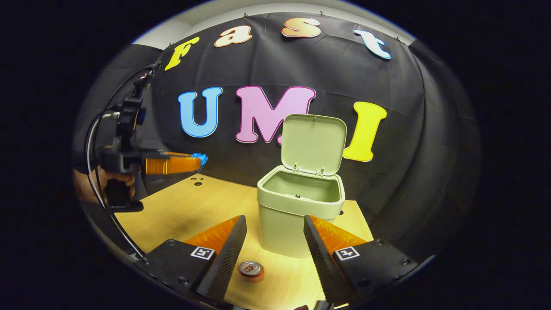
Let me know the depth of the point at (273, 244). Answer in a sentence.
From the viewpoint of this photo, the point at (273, 244) is 309 millimeters away.
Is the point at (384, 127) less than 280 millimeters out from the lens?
No
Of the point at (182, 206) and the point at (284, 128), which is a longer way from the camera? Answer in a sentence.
In this photo, of the point at (182, 206) and the point at (284, 128), the more distant one is the point at (182, 206).
